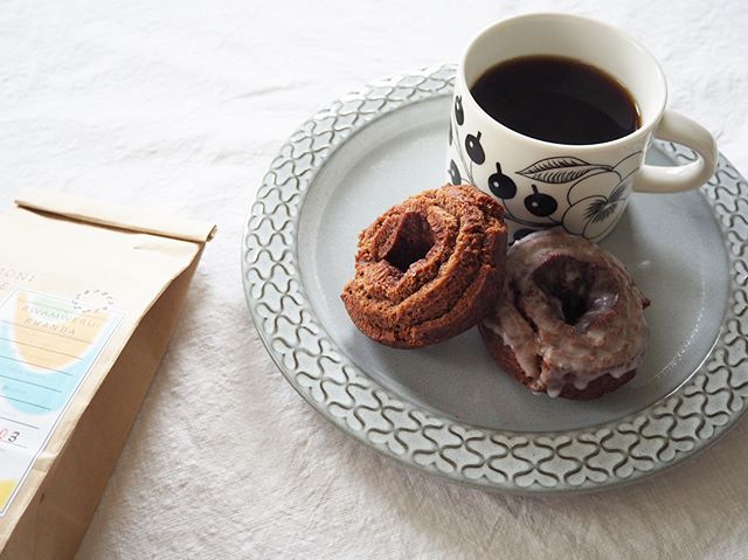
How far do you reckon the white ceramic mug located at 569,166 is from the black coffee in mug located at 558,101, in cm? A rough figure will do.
Approximately 5 cm.
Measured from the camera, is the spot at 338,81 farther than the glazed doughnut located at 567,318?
Yes.
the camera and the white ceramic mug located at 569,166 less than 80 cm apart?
Yes.
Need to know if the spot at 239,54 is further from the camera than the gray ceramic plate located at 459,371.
Yes.
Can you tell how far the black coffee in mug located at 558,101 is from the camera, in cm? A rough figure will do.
Approximately 54 cm.
